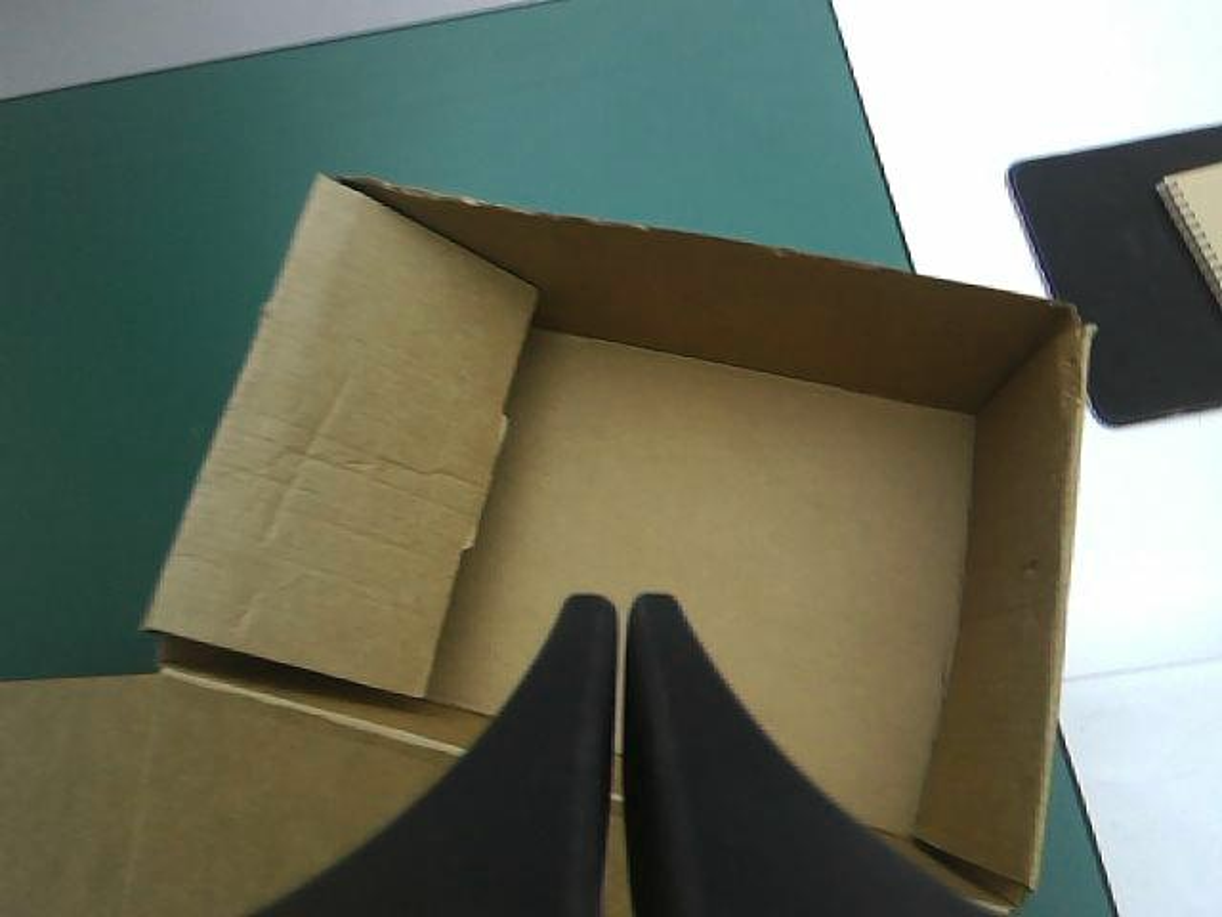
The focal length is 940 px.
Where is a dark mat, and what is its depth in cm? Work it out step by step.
Pixel: (1117, 266)
Opposite edges: (1113, 146), (1162, 418)
Size in pixels = sqrt((1162 - 1113)^2 + (418 - 146)^2) = 276 px
True size ≈ 14.4 cm
Distance from the camera = focal length * true size / size in pixels = 940 * 14.4 / 276 = 49.0 cm
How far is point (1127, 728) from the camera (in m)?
0.418
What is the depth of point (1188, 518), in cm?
44.4
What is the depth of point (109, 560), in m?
0.441
